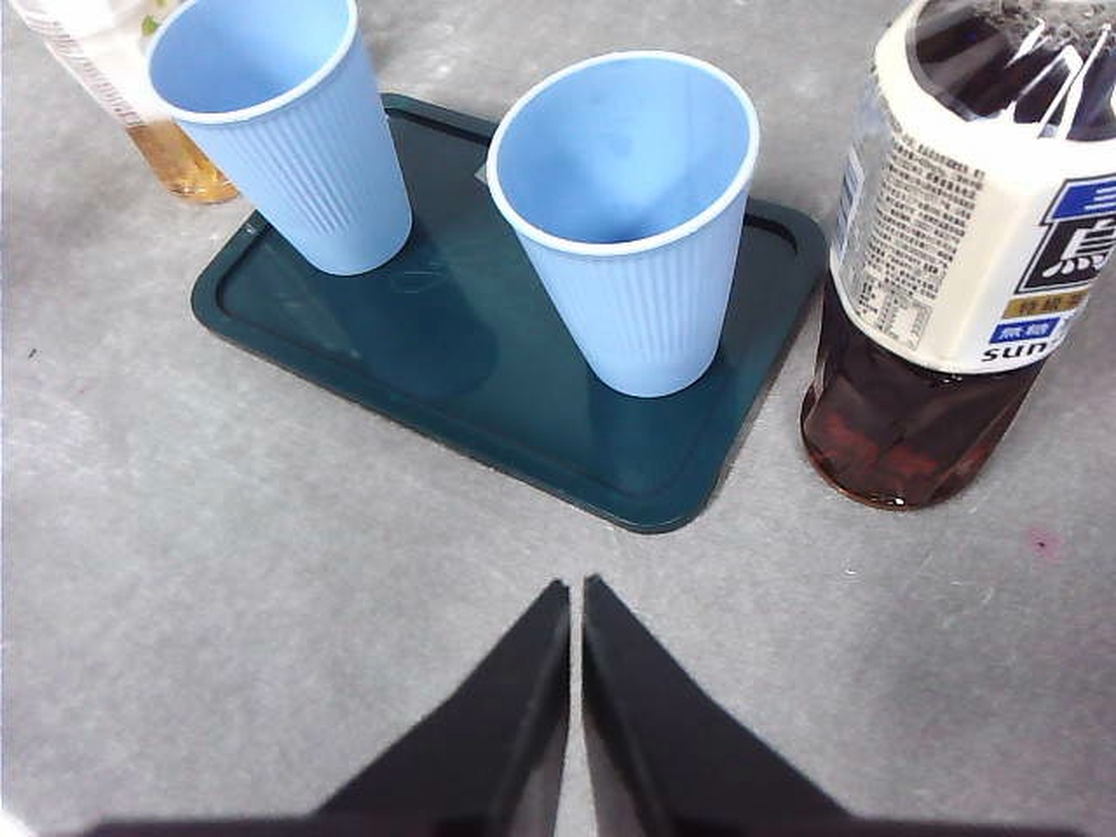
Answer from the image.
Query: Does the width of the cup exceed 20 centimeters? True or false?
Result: False.
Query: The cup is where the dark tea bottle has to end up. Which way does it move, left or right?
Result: left
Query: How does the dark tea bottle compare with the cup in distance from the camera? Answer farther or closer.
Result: closer
